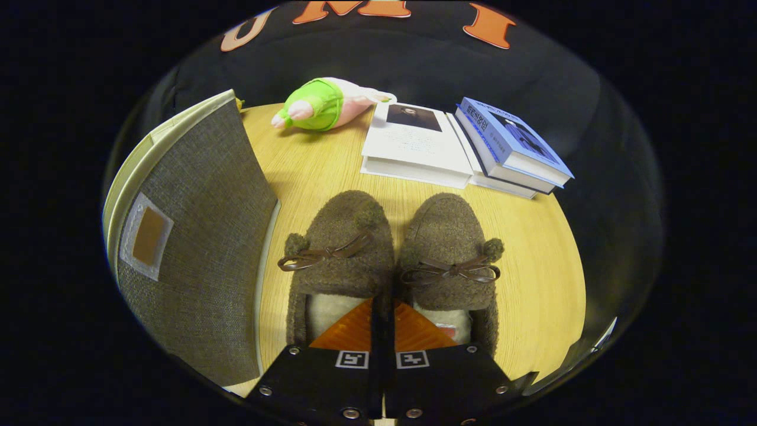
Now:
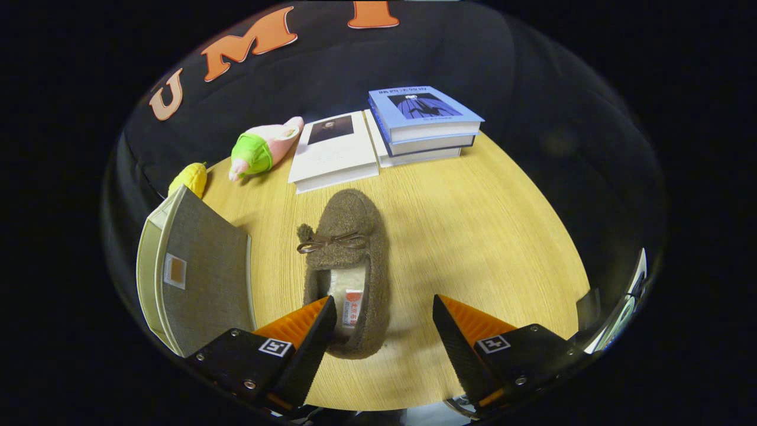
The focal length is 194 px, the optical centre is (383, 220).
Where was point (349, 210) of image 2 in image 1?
[463, 226]
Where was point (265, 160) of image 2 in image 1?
[330, 117]
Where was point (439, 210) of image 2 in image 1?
[514, 249]
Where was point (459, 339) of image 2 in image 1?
on the gripper
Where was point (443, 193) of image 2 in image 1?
[518, 233]
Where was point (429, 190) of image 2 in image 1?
[508, 224]
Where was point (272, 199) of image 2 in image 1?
[323, 166]
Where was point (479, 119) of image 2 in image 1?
[570, 174]
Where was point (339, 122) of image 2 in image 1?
[422, 113]
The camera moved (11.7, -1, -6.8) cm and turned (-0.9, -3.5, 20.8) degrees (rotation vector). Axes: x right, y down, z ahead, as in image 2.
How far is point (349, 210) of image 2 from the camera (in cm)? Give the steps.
Same point in image 1: (463, 226)
Lens distortion: small
Without the rotation = (463, 226) rotated by (0.9, 3.5, -20.8) degrees = (473, 191)
Disparity in x = 473 - 349 = 124 px
Pixels from centre = 473 - 383 = 90 px
Depth = (focal length * move right - pixels from centre * move ahead) / disparity = (194 * 11.7 - 90 * (-6.8)) / 124 = (2269.8 - (-612)) / 124 = 2881.8 / 124 = 23.2 cm
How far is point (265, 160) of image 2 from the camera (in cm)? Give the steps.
Same point in image 1: (330, 117)
Lens distortion: too large to triangulate
Depth: about 33.4 cm
